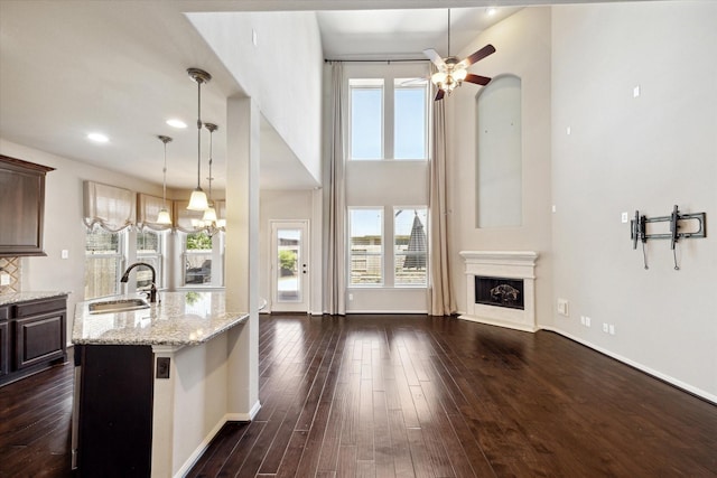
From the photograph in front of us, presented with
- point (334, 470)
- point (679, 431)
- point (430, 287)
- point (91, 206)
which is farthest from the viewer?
point (430, 287)

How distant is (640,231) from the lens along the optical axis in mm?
3648

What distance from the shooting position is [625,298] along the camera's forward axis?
3898 millimetres

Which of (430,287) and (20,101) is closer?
(20,101)

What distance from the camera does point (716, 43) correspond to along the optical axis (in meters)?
2.91

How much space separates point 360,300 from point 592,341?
4035 millimetres

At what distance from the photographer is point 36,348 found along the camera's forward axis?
11.5 ft

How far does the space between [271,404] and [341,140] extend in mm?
5442

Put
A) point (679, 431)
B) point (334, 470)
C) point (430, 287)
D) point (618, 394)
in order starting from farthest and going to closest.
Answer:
point (430, 287)
point (618, 394)
point (679, 431)
point (334, 470)

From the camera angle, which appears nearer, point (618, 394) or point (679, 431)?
point (679, 431)

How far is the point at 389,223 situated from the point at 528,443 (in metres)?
5.03

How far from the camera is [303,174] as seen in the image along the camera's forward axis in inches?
210

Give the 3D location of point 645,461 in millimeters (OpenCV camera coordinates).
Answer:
(1888, 1465, 2084)

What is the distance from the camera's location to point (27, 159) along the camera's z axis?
13.0 feet

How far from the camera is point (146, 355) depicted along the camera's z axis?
6.12 ft

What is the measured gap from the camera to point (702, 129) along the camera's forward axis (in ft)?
9.87

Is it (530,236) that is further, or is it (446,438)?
(530,236)

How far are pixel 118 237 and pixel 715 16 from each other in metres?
8.40

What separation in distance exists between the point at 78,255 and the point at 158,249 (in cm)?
208

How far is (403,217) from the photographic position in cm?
696

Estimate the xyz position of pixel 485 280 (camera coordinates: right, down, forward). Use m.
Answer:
(2.48, 0.81, 6.18)

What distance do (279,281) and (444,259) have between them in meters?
3.52

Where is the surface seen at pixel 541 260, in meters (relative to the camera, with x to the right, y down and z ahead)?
(3.17, 0.37, 5.48)
